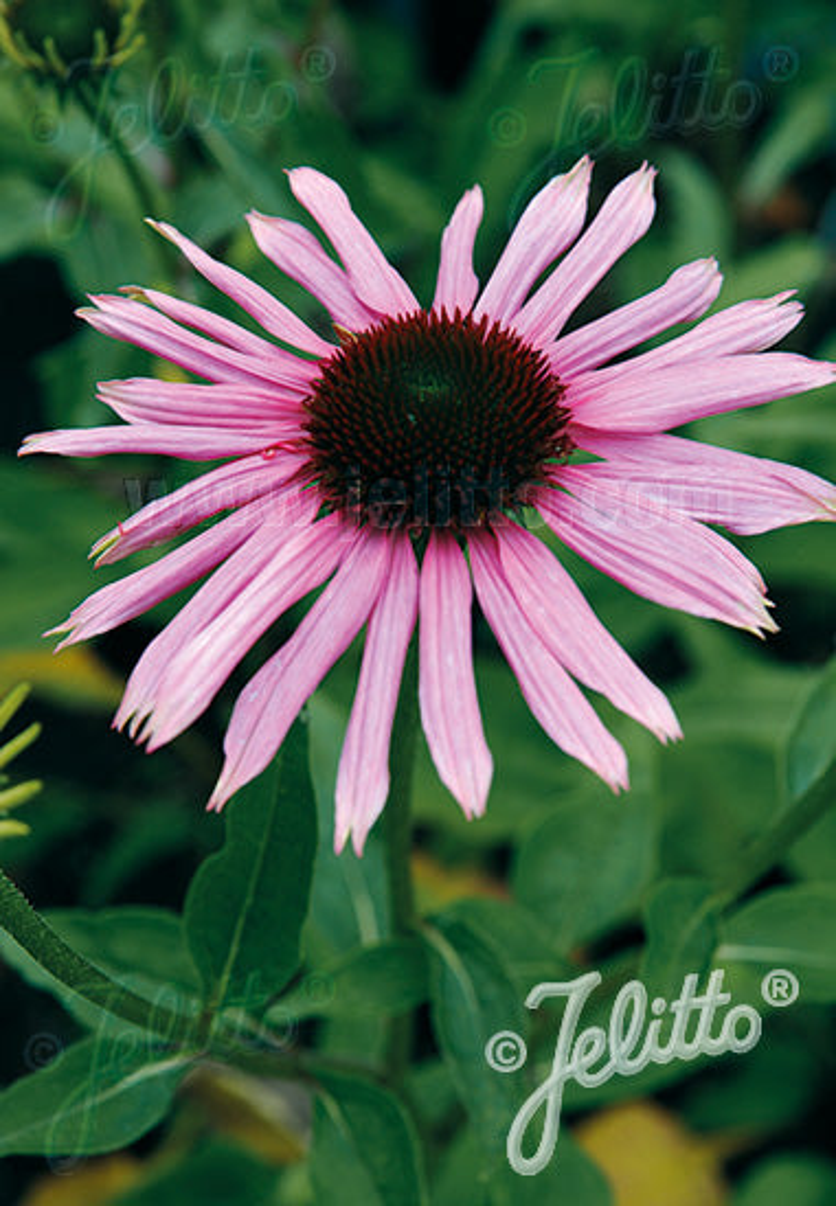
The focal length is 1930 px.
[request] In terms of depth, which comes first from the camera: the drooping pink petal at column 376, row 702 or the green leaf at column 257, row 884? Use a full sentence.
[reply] Measured from the camera, the closer of the drooping pink petal at column 376, row 702 and the green leaf at column 257, row 884 is the drooping pink petal.
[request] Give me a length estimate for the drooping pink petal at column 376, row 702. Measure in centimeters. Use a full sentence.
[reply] Measured along its longest side, the drooping pink petal at column 376, row 702 is about 3.7 centimeters.
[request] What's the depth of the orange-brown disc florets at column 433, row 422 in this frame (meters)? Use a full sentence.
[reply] The camera is separated from the orange-brown disc florets at column 433, row 422 by 0.250 meters.
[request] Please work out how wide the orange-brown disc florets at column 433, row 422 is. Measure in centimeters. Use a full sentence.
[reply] The orange-brown disc florets at column 433, row 422 measures 3.3 centimeters across.
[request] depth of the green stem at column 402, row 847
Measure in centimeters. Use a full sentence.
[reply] The green stem at column 402, row 847 has a depth from the camera of 26.3 centimeters.
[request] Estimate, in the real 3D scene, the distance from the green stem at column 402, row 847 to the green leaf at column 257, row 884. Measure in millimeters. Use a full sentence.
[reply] Measured point to point, the green stem at column 402, row 847 and the green leaf at column 257, row 884 are 20 millimeters apart.
